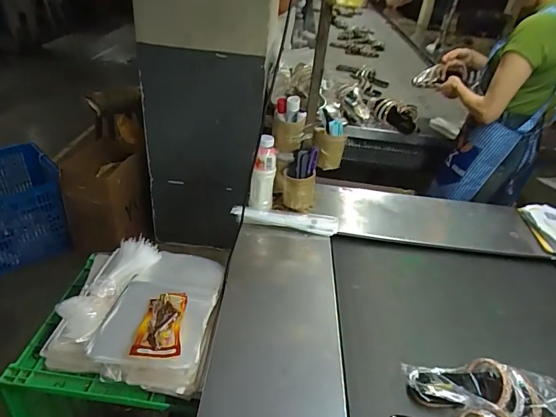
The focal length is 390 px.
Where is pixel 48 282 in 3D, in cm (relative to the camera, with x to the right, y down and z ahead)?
(-109.1, 35.0, 179.8)

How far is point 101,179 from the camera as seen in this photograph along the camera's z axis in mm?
1685

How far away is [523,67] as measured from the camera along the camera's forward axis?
1210mm

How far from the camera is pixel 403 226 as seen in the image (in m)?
1.086

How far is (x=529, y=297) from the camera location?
95.0cm

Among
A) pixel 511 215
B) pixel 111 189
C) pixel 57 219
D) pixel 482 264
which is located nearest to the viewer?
pixel 482 264

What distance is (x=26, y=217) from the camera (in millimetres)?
1927

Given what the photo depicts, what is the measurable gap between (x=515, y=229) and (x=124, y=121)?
76.85 inches

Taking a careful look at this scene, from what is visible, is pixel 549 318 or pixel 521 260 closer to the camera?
pixel 549 318

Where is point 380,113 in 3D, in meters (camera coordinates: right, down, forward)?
(0.434, -0.406, 1.697)

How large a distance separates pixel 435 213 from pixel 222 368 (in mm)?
731

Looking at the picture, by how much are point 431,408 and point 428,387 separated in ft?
0.155

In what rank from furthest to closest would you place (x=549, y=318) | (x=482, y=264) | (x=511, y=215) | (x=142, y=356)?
(x=511, y=215)
(x=482, y=264)
(x=549, y=318)
(x=142, y=356)

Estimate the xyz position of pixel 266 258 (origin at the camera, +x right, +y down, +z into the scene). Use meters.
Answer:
(-0.030, 0.132, 1.015)

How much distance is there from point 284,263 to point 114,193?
3.555 feet

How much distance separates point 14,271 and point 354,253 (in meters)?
1.653

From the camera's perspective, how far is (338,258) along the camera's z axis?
3.143 feet

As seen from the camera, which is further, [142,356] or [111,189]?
[111,189]

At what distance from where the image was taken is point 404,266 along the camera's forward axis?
992 millimetres

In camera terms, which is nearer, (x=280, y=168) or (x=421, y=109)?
(x=280, y=168)

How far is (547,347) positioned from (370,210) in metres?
0.509

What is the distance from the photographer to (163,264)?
915 mm

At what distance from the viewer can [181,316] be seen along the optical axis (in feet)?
2.459
